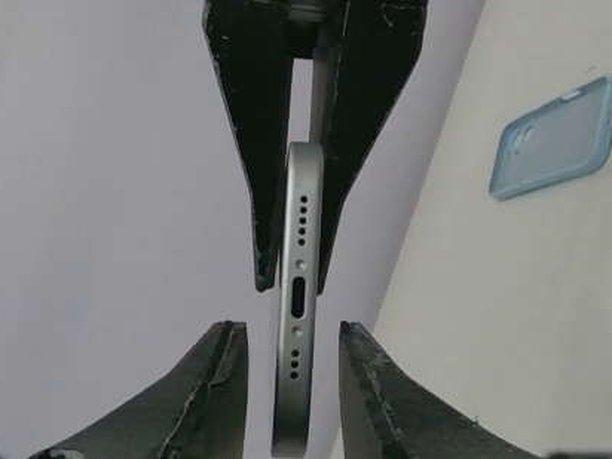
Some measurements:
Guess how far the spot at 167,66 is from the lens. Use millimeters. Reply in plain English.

The photo places the spot at 167,66 at a depth of 699 mm.

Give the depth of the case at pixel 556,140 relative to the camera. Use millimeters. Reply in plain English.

The camera's distance to the case at pixel 556,140 comes out to 538 mm.

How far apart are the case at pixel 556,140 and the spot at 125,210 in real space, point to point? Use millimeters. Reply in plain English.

The real-world distance between the case at pixel 556,140 and the spot at 125,210 is approximately 439 mm.

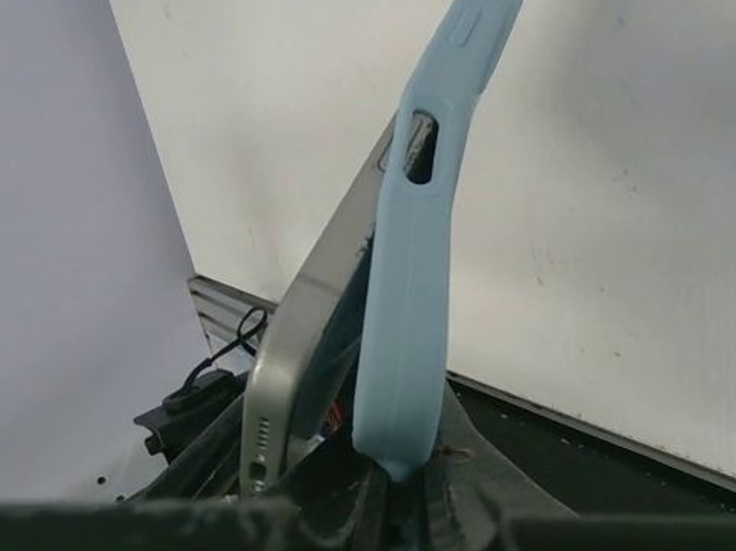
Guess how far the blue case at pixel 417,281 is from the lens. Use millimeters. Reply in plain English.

The photo places the blue case at pixel 417,281 at a depth of 98 mm.

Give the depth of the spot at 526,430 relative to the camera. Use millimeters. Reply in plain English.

The camera's distance to the spot at 526,430 comes out to 347 mm.

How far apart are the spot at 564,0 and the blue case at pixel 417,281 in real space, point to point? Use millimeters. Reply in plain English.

The real-world distance between the spot at 564,0 and the blue case at pixel 417,281 is approximately 187 mm.

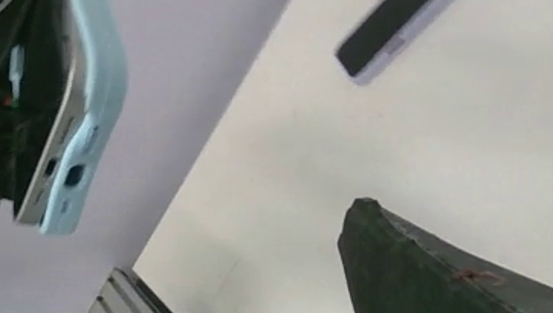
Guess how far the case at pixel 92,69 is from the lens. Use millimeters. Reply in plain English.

The photo places the case at pixel 92,69 at a depth of 177 mm.

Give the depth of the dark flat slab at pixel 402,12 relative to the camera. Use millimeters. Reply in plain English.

The camera's distance to the dark flat slab at pixel 402,12 comes out to 658 mm.

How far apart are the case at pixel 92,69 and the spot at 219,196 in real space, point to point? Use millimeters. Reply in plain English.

The real-world distance between the case at pixel 92,69 and the spot at 219,196 is approximately 595 mm.

